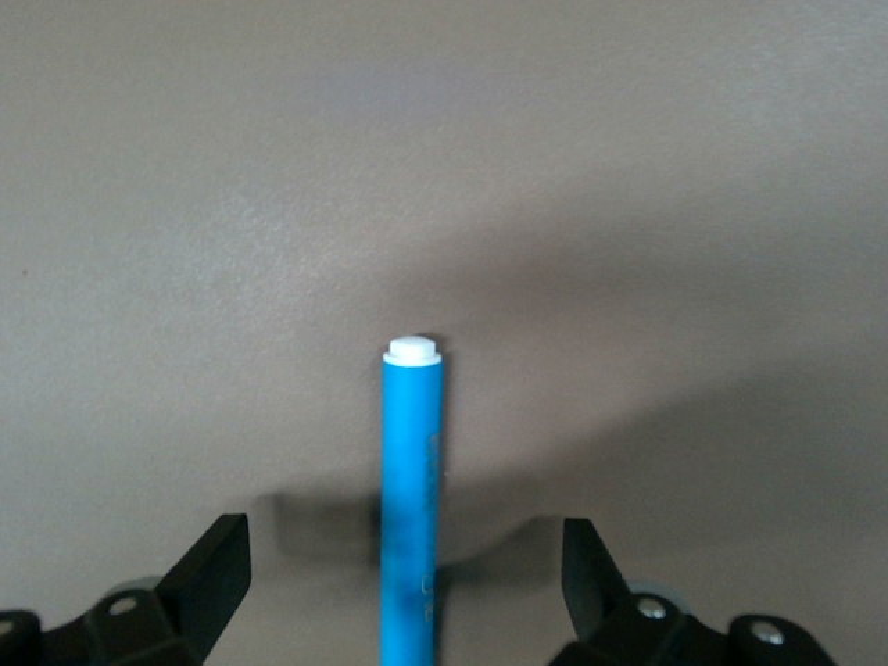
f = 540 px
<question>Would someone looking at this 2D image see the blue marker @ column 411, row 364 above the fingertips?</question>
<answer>yes</answer>
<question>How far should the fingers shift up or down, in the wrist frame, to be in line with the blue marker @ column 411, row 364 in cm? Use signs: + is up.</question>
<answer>+5.5</answer>
